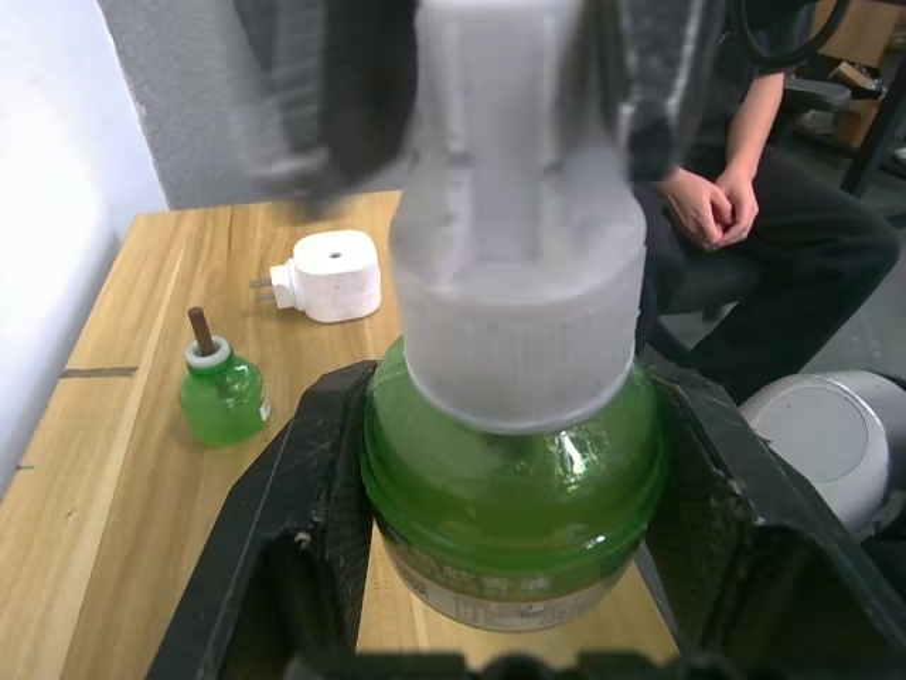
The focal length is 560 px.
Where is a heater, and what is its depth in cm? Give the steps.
Location: (330, 276)
Edges: (269, 276), (380, 276)
Apparent span = 380 - 269 = 111 px
Actual span ≈ 7.5 cm
Distance = focal length × actual span / apparent span = 560 × 7.5 / 111 = 37.8 cm
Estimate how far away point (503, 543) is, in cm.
6.4
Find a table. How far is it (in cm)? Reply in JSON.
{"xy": [129, 438], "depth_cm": 30.3}
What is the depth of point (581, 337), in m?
0.062
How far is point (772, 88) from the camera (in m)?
0.863
